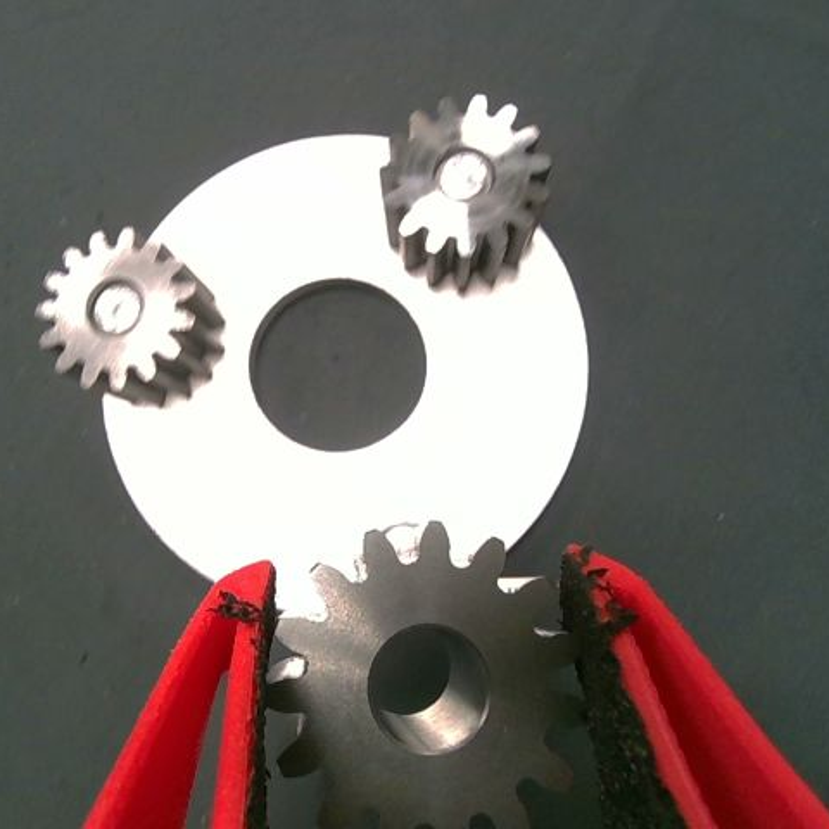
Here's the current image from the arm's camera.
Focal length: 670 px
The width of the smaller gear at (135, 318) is 4.6 cm.
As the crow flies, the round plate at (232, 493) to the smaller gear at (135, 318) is 5.3 cm.
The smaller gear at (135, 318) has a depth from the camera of 16.5 cm.
